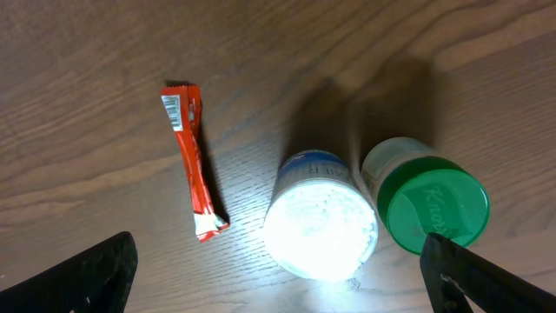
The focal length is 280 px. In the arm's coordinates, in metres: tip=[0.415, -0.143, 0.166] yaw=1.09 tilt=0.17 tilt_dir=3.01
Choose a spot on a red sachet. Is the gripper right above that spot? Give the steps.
Red sachet: pixel (182, 96)
Going straight down, the gripper lands at: (287, 143)
Error right in the image ≈ -0.093 m
Error up in the image ≈ 0.043 m
Image right, in the arm's axes = (cos(yaw), sin(yaw)) = (cos(1.09), sin(1.09)) = (0.462, 0.887)
Image up, in the arm's axes = (-sin(yaw), cos(yaw)) = (-0.887, 0.462)
Move = error right × image right + error up × image up = -0.093 × (0.462, 0.887) + 0.043 × (-0.887, 0.462) = (-0.081, -0.063) m
Target = tip + move = (0.415, -0.143) + (-0.081, -0.063) = (0.334, -0.206) m
Length of the move = √((-0.081)² + (-0.063)²) = 0.103 m
Lined up (within 0.02 m)? 0.103 ≥ 0.02, so no
